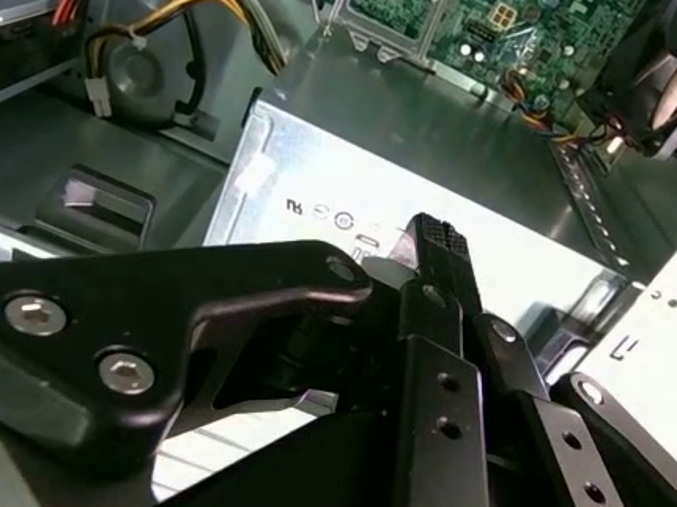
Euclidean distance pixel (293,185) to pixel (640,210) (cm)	14.6
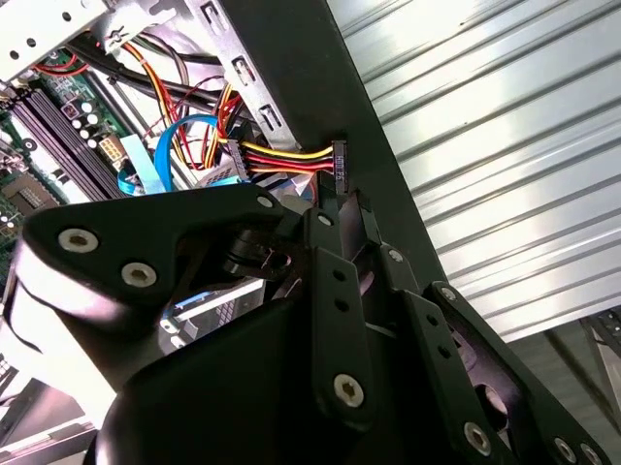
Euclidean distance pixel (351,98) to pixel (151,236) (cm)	11.6
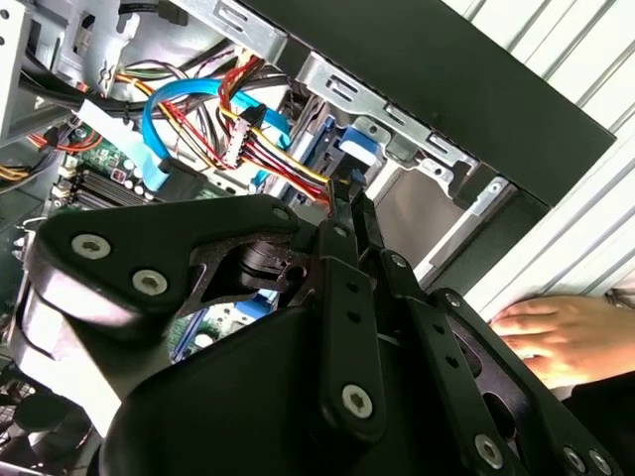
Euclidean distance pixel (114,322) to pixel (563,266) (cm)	44.3
